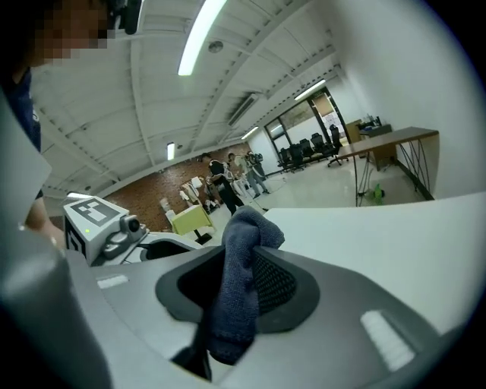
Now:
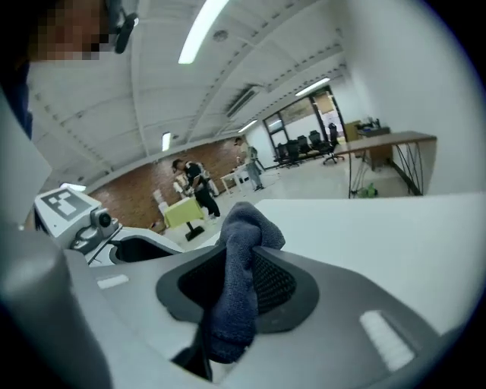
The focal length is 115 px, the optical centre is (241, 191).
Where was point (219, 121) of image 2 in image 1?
[221, 129]
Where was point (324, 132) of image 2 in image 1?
[326, 134]
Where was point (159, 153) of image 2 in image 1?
[164, 162]
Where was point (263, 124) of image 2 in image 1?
[265, 130]
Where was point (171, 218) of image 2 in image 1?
[179, 226]
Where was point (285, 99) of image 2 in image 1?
[284, 104]
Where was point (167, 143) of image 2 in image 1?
[172, 152]
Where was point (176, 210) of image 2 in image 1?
[183, 217]
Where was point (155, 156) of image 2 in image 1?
[160, 166]
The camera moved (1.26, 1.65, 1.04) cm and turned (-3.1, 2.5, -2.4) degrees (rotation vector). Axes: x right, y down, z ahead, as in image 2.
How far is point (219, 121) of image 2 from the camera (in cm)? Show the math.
Same point in image 1: (221, 129)
Lens distortion: too large to triangulate
Estimated depth ≈ 413.8 cm
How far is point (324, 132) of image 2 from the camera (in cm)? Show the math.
Same point in image 1: (326, 134)
Lens distortion: too large to triangulate
Estimated depth ≈ 367.6 cm
